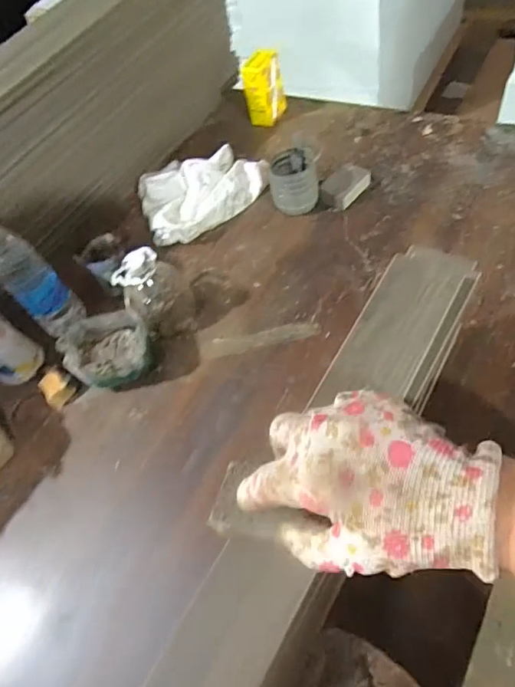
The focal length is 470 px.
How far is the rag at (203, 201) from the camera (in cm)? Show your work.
Edge pixels: (146, 218), (267, 162)
Actual span: about 21.8 cm
Span in the image = sqrt((267 - 146)^2 + (218 - 162)^2) = 133 px
Distance from the camera = focal length * actual span / span in the image = 470 * 21.8 / 133 = 77.0 cm
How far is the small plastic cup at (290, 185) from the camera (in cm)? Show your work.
Edge pixels: (294, 147), (294, 216)
Actual span: about 10.4 cm
Span in the image = 216 - 147 = 69 px
Distance from the camera = focal length * actual span / span in the image = 470 * 10.4 / 69 = 70.8 cm
